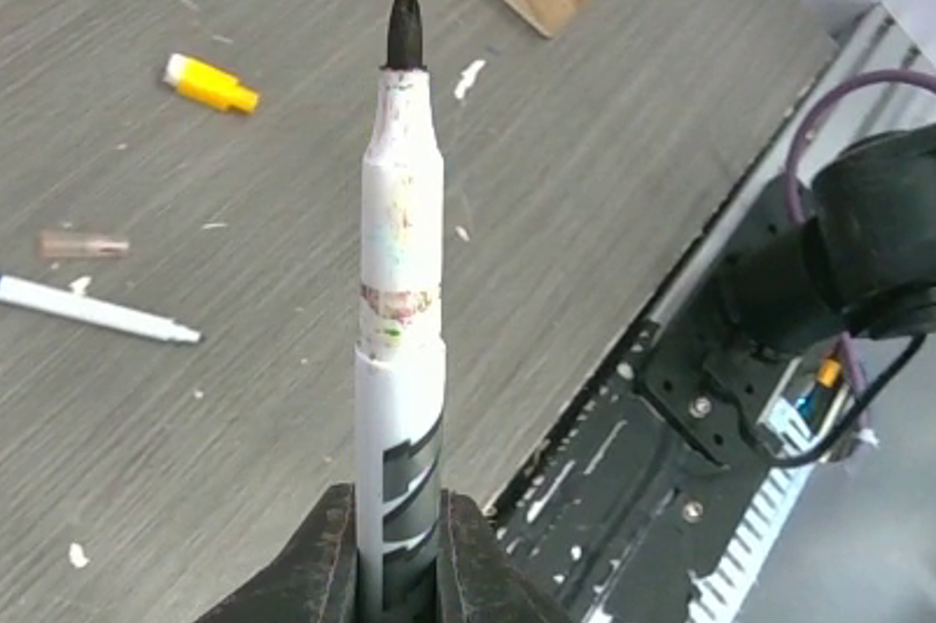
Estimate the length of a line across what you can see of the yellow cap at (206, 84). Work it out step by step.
True size ≈ 4.2 cm
Edge pixels: (167, 67), (257, 106)
Size in pixels = sqrt((257 - 167)^2 + (106 - 67)^2) = 98 px
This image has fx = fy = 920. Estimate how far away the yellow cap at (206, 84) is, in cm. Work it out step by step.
Depth = focal length * true size / size in pixels = 920 * 4.2 / 98 = 39.4 cm
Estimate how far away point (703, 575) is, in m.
0.460
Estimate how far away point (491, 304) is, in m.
0.450
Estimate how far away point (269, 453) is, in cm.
38.3
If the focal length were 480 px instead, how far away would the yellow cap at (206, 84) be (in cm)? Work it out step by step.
Depth = focal length * true size / size in pixels = 480 * 4.2 / 98 = 20.6 cm
